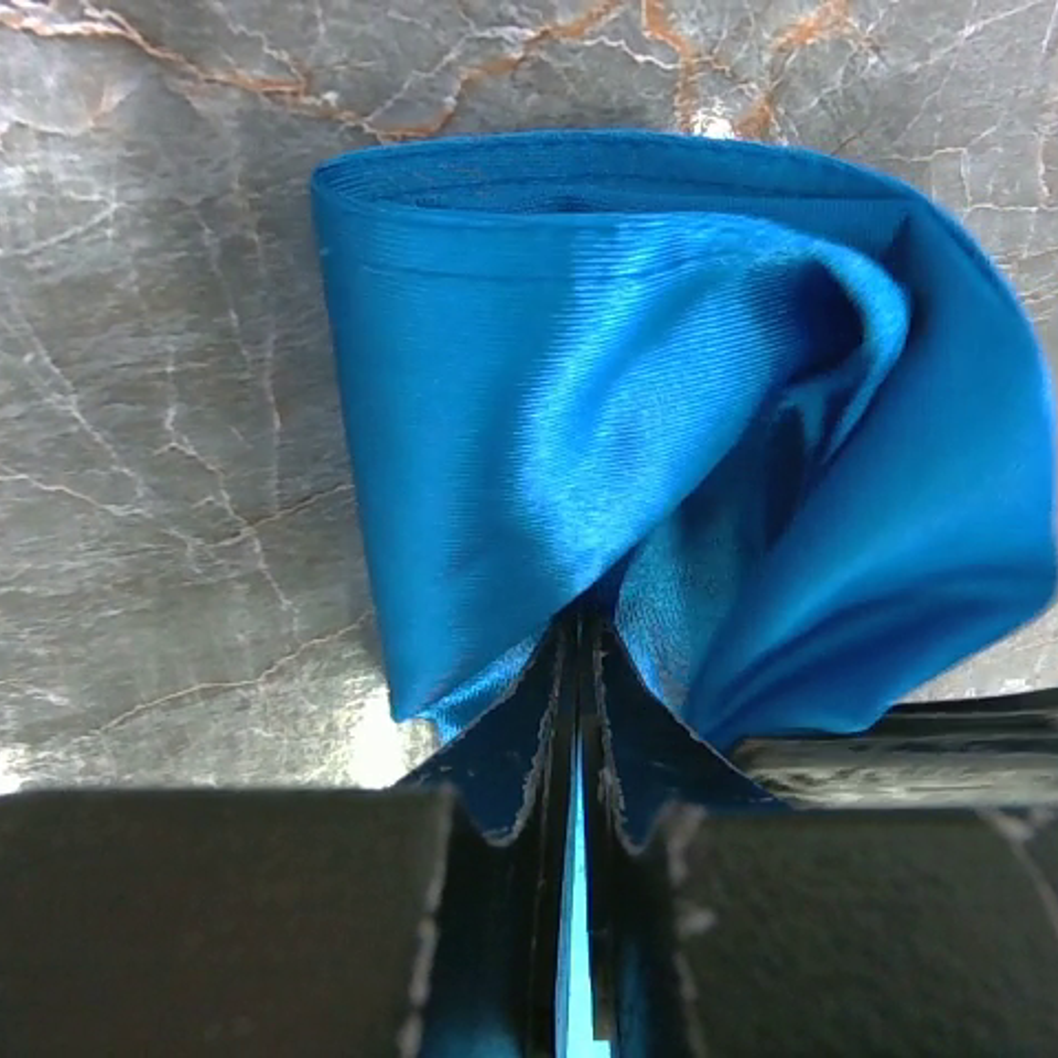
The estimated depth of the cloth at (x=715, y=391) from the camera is 11.5 cm.
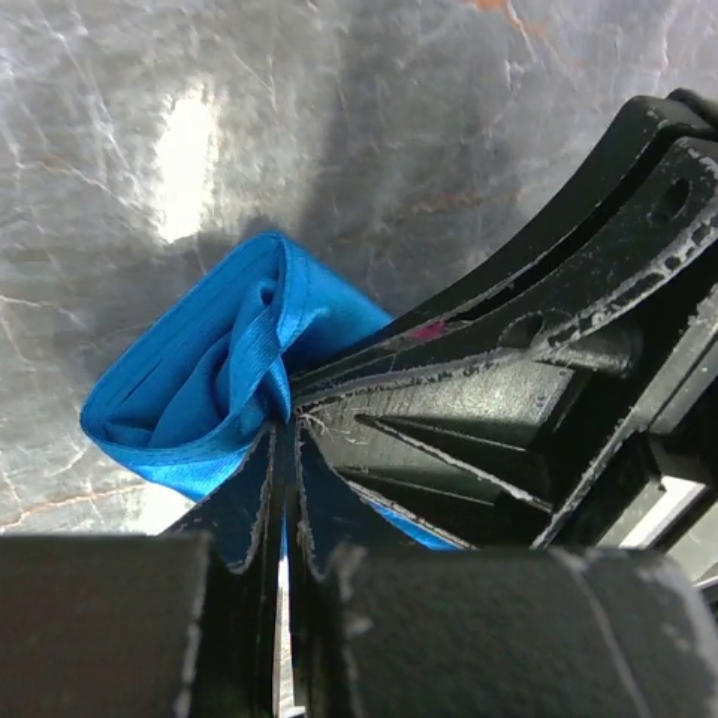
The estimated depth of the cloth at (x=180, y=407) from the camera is 14.2 cm.
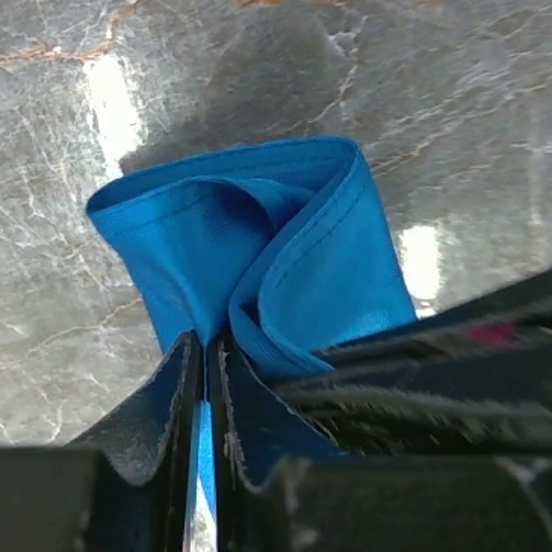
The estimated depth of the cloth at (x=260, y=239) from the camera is 14.3 cm.
